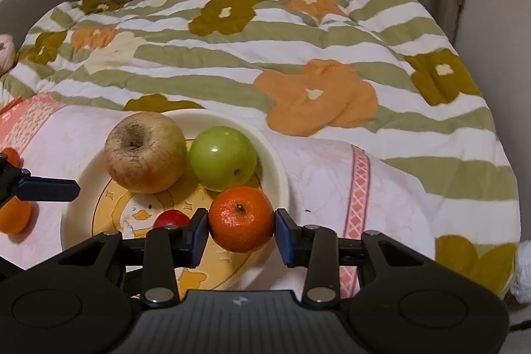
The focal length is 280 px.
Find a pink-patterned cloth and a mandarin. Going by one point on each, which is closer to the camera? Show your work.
Pink-patterned cloth: at (328, 177), depth ≈ 23.6 cm
Mandarin: at (242, 218), depth ≈ 12.7 cm
Depths: 12.7 < 23.6
Closer: mandarin
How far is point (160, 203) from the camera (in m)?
0.240
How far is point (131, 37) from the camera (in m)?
0.904
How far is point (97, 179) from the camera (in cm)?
25.2
